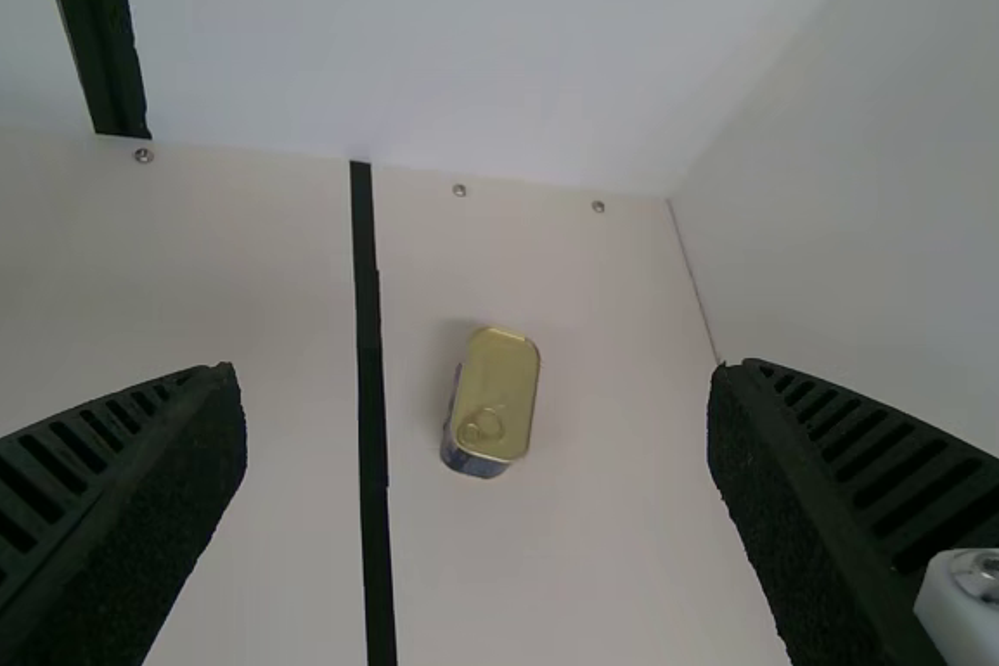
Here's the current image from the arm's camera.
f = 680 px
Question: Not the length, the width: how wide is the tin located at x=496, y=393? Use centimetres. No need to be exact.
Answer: Roughly 6cm.

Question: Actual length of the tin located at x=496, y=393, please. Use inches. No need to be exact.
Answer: Roughly 4in.

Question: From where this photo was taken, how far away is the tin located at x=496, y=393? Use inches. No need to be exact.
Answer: Roughly 19in.

